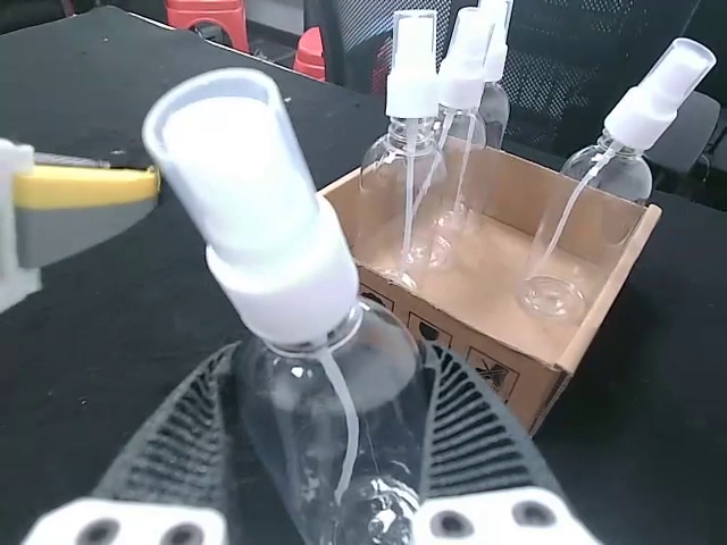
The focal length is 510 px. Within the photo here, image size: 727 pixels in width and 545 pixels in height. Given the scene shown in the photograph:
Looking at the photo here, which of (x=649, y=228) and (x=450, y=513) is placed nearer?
(x=450, y=513)

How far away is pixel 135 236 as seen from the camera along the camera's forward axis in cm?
31.8

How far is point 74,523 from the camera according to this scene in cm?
7.4

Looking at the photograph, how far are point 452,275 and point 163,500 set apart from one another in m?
0.239

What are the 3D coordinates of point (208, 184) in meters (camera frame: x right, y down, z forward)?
(-0.022, -0.012, 0.076)

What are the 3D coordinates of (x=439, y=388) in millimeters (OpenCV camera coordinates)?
(17, 26, 109)

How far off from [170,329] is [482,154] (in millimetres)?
197

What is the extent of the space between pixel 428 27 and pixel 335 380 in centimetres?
15.7

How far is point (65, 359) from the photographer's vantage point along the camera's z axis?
0.829ft

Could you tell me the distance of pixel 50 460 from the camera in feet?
0.710

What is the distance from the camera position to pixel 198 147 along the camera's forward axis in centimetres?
7.4

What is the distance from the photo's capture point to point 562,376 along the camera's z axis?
0.200 metres

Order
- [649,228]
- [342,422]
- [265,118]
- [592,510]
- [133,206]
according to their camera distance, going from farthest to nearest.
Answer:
[649,228], [592,510], [133,206], [342,422], [265,118]

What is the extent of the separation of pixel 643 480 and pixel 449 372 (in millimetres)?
165

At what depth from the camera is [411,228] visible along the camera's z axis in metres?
0.256

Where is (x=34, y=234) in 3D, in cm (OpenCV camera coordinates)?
(-8.4, -0.9, 13.5)

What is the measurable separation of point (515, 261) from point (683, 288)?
100 mm

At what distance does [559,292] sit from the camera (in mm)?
293

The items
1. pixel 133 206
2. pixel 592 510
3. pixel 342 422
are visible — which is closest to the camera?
pixel 342 422

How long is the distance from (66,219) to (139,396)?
12.6 cm

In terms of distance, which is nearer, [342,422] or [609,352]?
[342,422]

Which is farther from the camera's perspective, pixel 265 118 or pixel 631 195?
pixel 631 195

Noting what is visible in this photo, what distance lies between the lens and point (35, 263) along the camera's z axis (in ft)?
0.453
